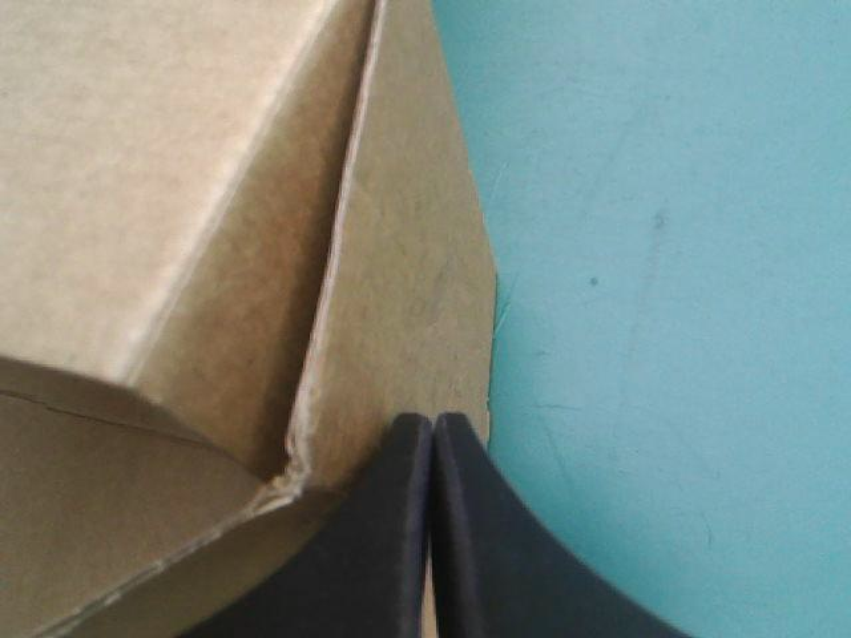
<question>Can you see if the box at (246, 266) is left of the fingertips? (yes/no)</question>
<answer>Yes.</answer>
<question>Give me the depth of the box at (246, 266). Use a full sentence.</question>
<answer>The z-distance from the camera to the box at (246, 266) is 0.088 m.</answer>
